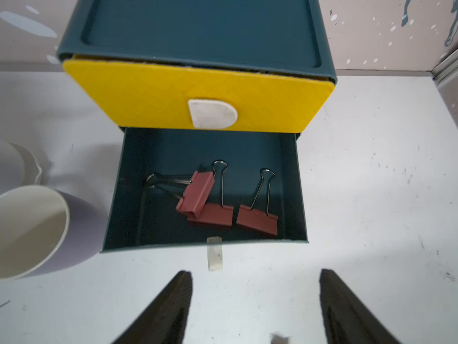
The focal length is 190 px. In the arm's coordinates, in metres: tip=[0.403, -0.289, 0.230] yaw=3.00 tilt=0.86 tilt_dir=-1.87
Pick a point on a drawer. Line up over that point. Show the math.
Drawer: pixel (192, 29)
Where the gripper would land: (231, 258)
Gap right in the image ≈ -0.047 m
Gap up in the image ≈ 0.150 m
Image right, in the arm's axes = (cos(yaw), sin(yaw)) = (cos(3.00), sin(3.00)) = (-0.990, 0.141)
Image up, in the arm's axes = (-sin(yaw), cos(yaw)) = (-0.141, -0.990)
Move = gap right × image right + gap up × image up = -0.047 × (-0.990, 0.141) + 0.150 × (-0.141, -0.990) = (0.025, -0.155) m
New position = tip + move = (0.403, -0.289) + (0.025, -0.155) = (0.428, -0.444) m
Distance to move = √(0.025² + (-0.155)²) = 0.157 m
Lined up to begin with (within 0.02 m)? 0.157 ≥ 0.02, so no
